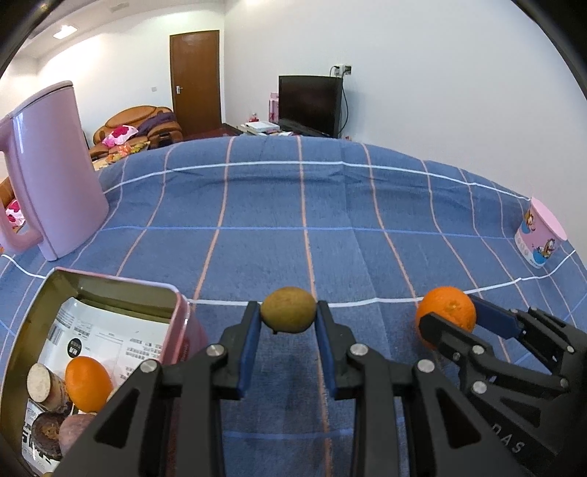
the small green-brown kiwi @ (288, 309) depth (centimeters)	10.6
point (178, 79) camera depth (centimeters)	262.8
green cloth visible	No
